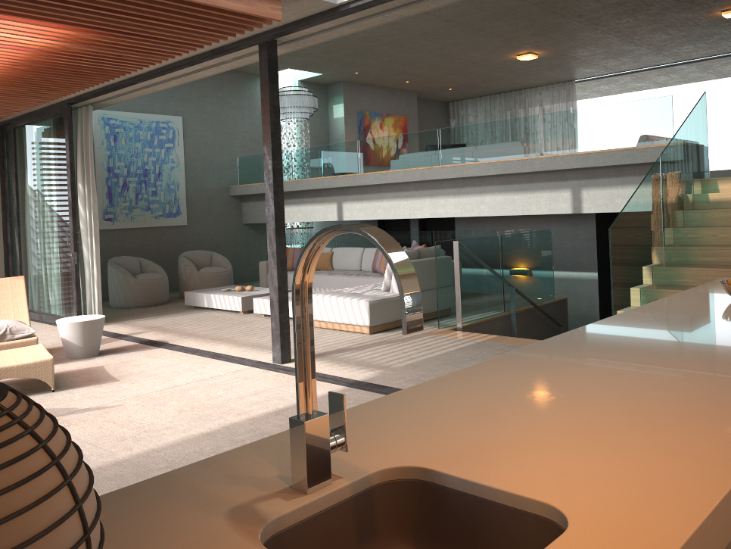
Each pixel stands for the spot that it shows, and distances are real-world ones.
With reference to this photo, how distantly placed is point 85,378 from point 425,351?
3.08 meters

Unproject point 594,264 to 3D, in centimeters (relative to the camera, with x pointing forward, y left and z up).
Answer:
(1032, -352, 16)

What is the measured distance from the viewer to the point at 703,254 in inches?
255

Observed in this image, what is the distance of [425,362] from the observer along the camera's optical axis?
599cm

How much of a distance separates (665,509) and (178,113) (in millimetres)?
12499

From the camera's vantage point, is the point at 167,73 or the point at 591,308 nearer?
the point at 167,73

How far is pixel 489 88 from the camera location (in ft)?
54.2

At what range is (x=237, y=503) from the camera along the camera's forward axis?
111cm

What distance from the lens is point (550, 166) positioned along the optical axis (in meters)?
8.52

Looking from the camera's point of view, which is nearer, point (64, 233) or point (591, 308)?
point (64, 233)

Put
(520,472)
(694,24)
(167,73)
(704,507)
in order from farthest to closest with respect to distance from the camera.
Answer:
(694,24) > (167,73) > (520,472) > (704,507)

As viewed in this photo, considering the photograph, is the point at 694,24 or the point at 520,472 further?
the point at 694,24

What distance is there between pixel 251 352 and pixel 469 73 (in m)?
9.96

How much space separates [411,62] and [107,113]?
588 centimetres

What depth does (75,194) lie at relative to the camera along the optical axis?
29.7 ft

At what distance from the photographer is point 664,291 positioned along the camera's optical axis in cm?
615

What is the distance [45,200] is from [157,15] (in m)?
5.59

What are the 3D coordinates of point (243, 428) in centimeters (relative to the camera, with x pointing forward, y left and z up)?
(445, 80, -99)

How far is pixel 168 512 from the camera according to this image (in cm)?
109

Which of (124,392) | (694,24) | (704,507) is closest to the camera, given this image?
(704,507)

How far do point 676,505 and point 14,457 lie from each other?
0.91 meters

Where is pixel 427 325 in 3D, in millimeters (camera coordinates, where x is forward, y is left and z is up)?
(7832, -724, -582)

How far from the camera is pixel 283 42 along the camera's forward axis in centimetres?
605
